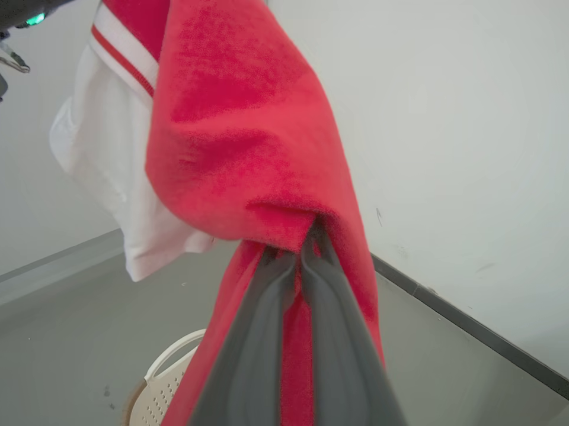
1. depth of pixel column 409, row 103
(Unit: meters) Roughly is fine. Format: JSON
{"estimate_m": 0.57}
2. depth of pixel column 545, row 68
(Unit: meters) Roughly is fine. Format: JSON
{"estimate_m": 0.41}
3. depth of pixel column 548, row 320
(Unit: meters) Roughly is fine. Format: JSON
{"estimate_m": 0.48}
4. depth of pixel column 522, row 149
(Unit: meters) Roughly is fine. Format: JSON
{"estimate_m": 0.46}
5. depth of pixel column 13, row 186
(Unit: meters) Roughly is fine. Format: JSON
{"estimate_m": 0.64}
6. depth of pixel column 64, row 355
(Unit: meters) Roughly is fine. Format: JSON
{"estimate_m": 0.59}
